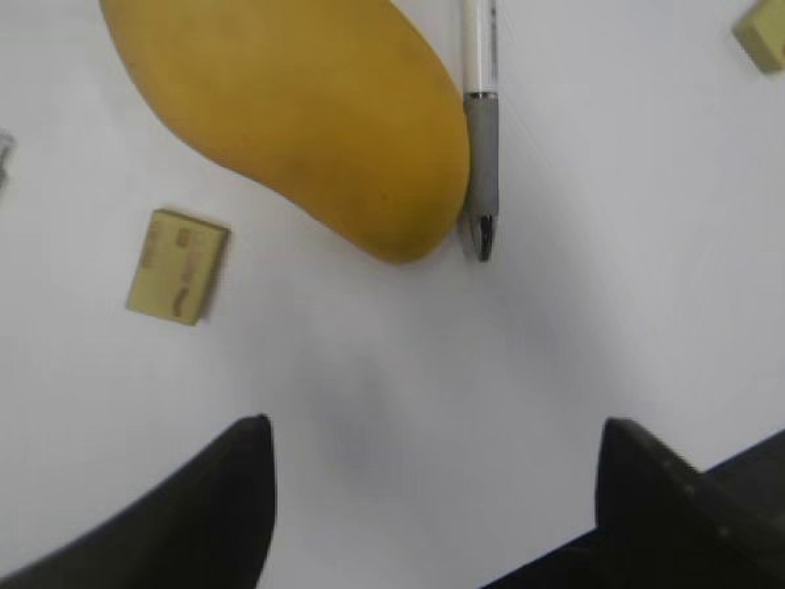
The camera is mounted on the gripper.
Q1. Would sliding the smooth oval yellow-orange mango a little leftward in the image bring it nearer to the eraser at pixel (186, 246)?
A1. yes

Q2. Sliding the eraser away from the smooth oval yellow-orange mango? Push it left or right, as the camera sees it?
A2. left

